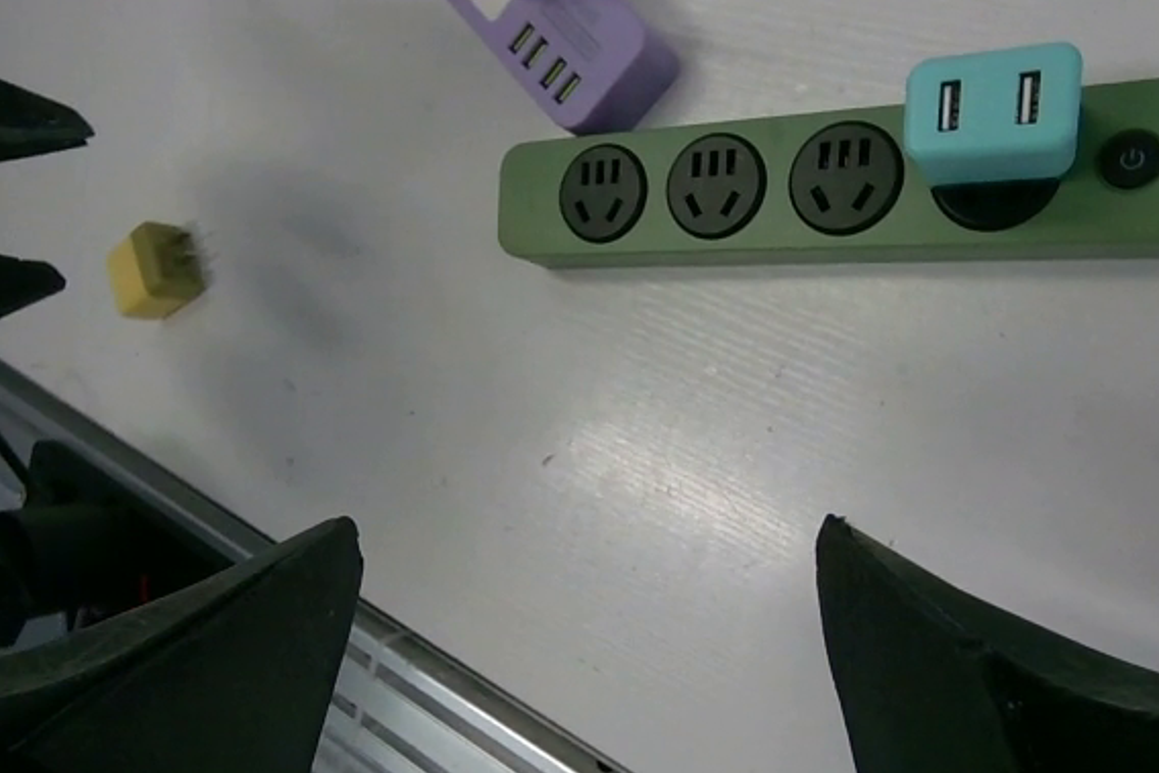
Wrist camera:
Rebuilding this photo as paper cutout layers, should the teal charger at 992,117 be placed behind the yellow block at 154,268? no
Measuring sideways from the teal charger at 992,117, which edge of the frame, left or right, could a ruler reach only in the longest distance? left
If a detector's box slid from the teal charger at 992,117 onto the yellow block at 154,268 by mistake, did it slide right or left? left
